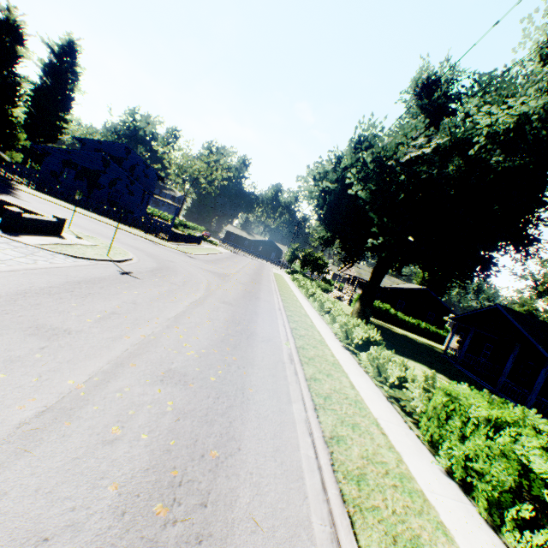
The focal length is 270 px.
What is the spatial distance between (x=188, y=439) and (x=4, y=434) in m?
2.26

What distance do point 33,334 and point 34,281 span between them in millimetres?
3163

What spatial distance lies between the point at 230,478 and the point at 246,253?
237ft

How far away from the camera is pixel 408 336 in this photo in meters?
31.0

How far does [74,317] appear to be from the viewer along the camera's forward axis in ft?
21.7

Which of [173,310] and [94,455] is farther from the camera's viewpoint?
[173,310]

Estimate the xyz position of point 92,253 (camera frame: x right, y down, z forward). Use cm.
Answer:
(-834, -92, 1255)

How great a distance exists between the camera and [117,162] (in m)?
41.7

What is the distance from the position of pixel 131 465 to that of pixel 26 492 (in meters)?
1.04

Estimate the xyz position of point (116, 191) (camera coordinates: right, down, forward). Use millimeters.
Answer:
(-24468, -12798, 42438)

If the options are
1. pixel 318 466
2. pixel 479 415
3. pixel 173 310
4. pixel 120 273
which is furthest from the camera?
pixel 120 273

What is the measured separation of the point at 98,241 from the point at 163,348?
40.1ft

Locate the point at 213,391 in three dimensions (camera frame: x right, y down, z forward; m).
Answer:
(-1.29, 2.52, 5.86)

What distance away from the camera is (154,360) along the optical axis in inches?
241

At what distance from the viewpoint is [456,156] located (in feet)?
55.0

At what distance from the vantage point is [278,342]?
10969mm

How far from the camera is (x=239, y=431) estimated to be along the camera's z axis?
496cm

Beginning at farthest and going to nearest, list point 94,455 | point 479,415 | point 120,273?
1. point 120,273
2. point 479,415
3. point 94,455

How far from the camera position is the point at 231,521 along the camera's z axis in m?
3.36

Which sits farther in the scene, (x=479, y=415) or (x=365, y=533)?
(x=479, y=415)

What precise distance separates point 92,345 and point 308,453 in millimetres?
4893

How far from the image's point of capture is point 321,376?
29.0ft

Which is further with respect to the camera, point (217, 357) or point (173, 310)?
point (173, 310)
